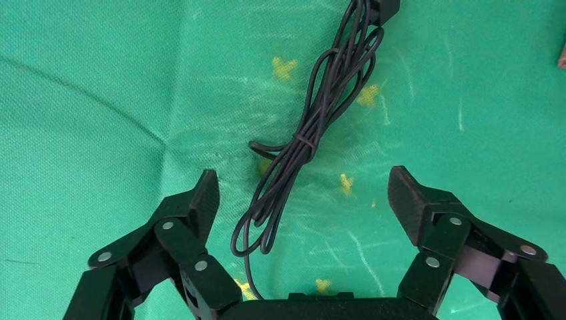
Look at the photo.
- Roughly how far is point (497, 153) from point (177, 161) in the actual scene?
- 224mm
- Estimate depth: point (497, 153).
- 213mm
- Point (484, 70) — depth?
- 192mm
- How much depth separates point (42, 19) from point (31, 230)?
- 26mm
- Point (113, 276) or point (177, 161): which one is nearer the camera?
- Point (113, 276)
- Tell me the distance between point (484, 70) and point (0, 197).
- 305mm
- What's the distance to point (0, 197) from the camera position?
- 162mm
